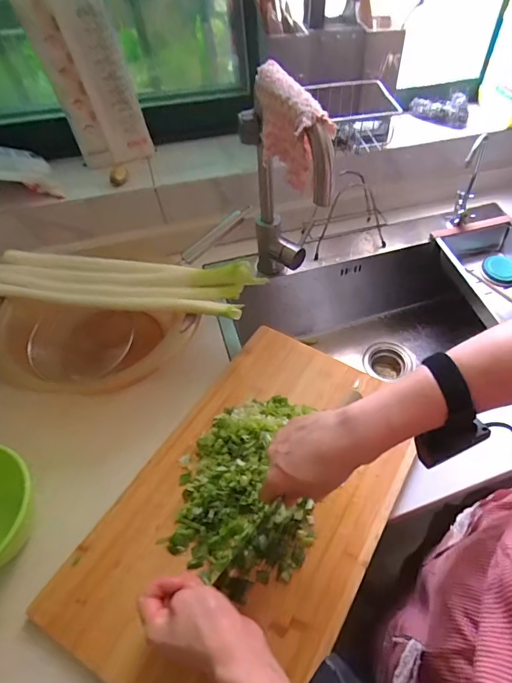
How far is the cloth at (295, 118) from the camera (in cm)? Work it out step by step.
Endpoints: (269, 59), (308, 191)
Actual size ≈ 16.1 cm
Size in pixels = √((308 − 269)² + (191 − 59)²) = 138 px
Focal length ≈ 410 px
Depth = focal length × actual size ÷ size in pixels = 410 × 16.1 ÷ 138 = 47.8 cm
